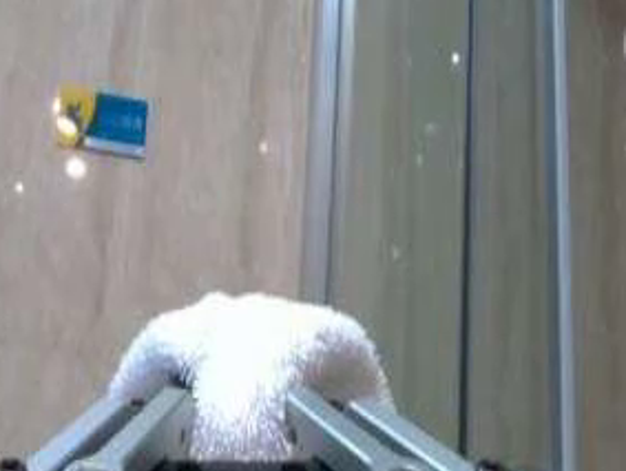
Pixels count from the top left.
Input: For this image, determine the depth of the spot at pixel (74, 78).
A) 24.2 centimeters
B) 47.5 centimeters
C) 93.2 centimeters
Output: C
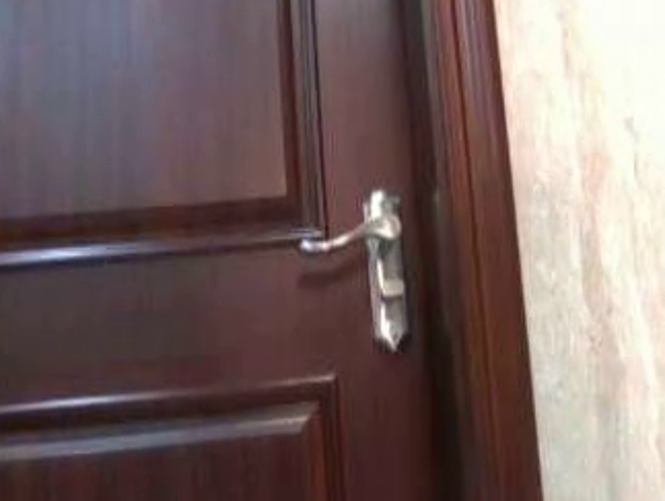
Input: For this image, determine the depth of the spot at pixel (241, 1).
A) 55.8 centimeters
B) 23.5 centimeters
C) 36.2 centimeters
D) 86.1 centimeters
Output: D
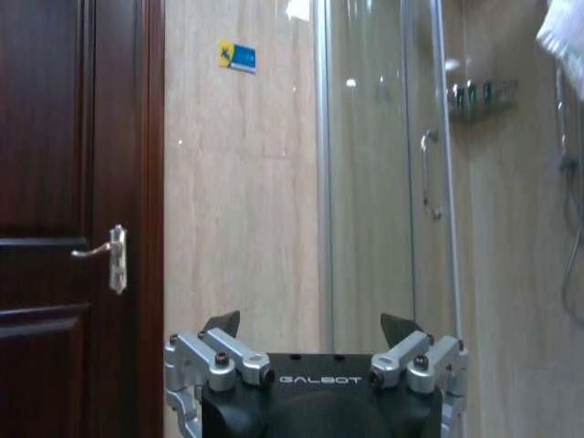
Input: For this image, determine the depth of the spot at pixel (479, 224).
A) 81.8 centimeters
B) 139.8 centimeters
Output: B
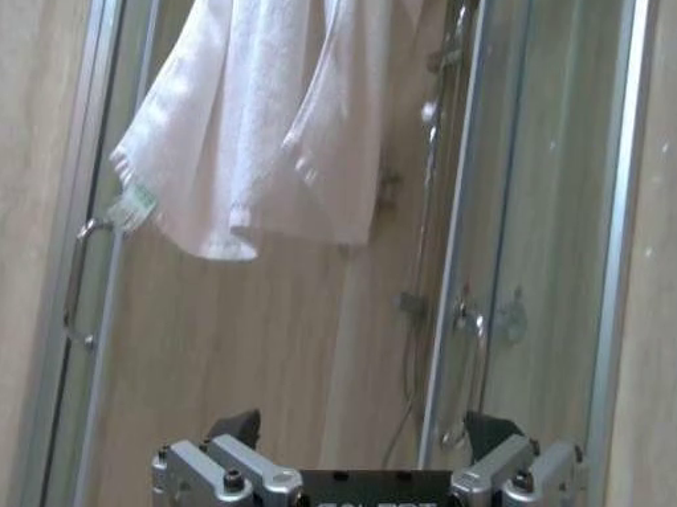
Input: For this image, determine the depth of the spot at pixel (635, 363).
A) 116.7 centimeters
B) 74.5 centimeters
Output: B
